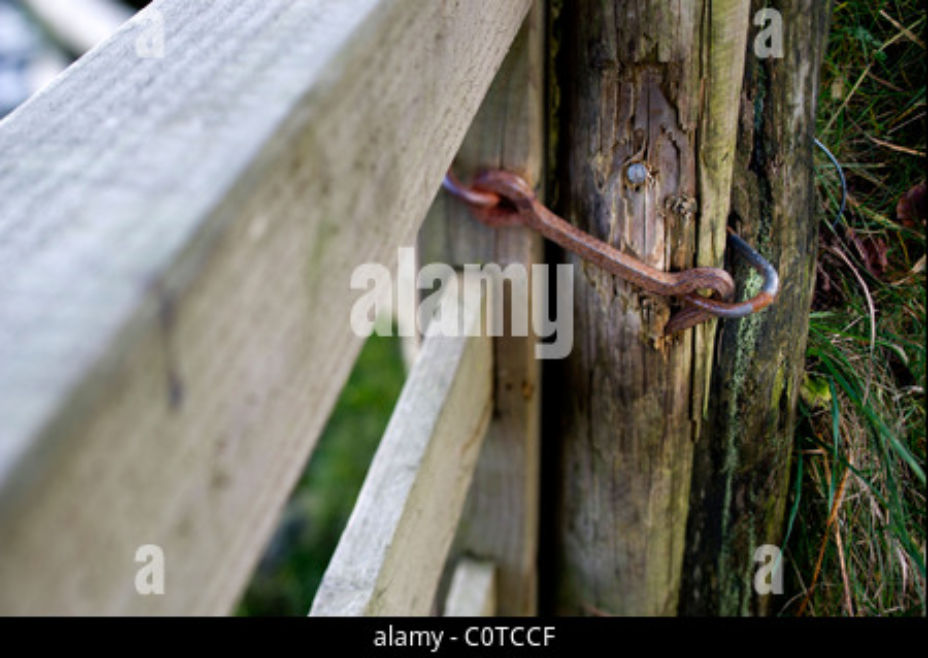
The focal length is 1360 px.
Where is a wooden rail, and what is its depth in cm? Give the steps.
Pixel: (415, 481)
Endpoints: (366, 613), (481, 300)
Size in pixels = √((481 − 366)² + (613 − 300)²) = 333 px
True size ≈ 18.8 cm
Depth = focal length × true size / size in pixels = 1360 × 18.8 / 333 = 76.8 cm
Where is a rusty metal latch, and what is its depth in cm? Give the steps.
Pixel: (683, 285)
Endpoints: (444, 182), (766, 306)
Size in pixels = √((766 − 444)² + (306 − 182)²) = 345 px
True size ≈ 19.2 cm
Depth = focal length × true size / size in pixels = 1360 × 19.2 / 345 = 75.7 cm
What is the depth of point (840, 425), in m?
0.855
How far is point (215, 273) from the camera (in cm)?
45.6
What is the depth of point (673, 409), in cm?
81.0
